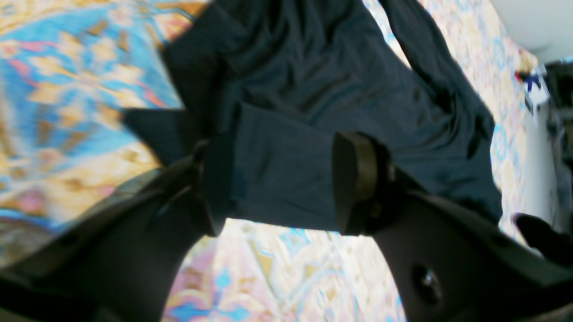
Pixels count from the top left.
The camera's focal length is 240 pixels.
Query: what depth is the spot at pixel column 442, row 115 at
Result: 39.4 cm
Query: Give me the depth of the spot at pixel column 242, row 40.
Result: 21.2 cm
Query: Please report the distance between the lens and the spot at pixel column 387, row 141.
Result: 31.0 cm
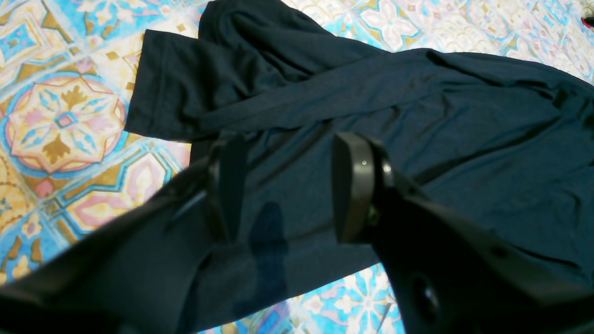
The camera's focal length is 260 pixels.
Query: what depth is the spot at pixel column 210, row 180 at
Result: 8.6 cm
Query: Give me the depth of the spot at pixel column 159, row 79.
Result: 22.9 cm
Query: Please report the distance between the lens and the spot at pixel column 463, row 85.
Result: 31.8 cm
